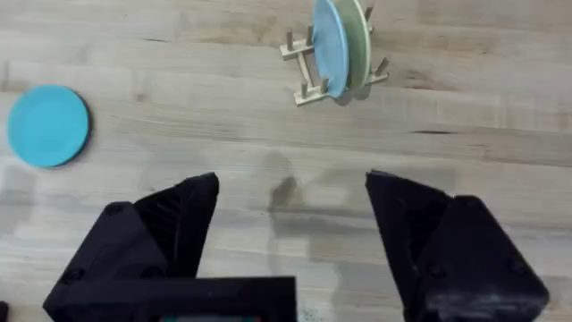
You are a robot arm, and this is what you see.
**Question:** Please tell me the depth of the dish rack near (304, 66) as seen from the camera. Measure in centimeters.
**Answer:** 44.7 cm

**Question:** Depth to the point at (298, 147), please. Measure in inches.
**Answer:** 17.5 in

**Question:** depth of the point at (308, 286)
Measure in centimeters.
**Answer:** 42.9 cm

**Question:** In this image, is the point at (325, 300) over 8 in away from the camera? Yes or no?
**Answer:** Yes

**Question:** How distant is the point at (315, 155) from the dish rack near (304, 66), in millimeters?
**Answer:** 122 mm

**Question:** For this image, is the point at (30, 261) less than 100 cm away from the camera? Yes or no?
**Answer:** Yes

